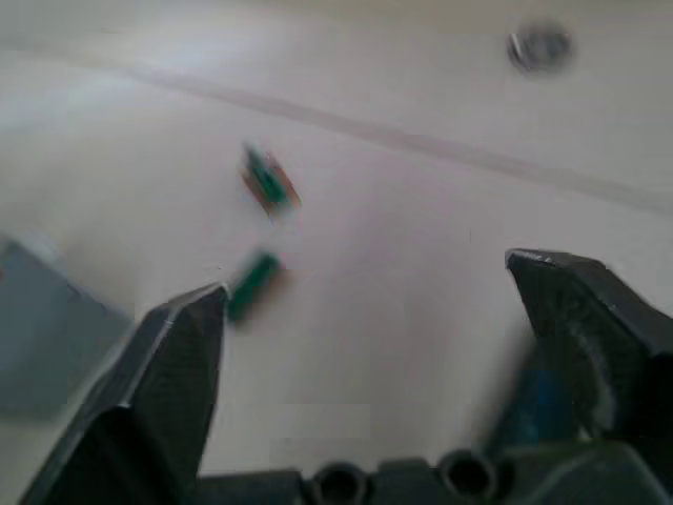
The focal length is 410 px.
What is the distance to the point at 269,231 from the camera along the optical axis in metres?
0.268

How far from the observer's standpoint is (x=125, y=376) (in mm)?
63

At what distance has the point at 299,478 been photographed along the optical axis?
0.206 feet

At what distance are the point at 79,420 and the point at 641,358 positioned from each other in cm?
8.2

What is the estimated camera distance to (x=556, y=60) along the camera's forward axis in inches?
12.88

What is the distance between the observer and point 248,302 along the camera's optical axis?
23.9 cm

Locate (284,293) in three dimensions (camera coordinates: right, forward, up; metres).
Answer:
(-0.031, 0.243, -0.025)

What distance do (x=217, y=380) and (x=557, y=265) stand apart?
7.5cm

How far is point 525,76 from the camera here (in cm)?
32.1

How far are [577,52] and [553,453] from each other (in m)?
0.372

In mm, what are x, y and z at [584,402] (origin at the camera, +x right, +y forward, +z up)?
(44, 73, -27)

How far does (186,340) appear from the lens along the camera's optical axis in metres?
0.078

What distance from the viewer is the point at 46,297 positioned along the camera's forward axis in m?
0.199

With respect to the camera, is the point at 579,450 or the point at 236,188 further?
the point at 236,188

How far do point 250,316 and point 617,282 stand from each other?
0.194 meters

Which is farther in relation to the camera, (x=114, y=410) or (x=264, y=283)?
(x=264, y=283)

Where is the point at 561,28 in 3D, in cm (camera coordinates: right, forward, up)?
(19.0, 34.4, 18.7)

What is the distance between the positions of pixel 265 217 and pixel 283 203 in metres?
0.015

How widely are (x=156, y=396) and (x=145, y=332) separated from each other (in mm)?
12

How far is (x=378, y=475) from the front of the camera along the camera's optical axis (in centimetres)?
6.2

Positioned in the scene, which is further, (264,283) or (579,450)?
(264,283)
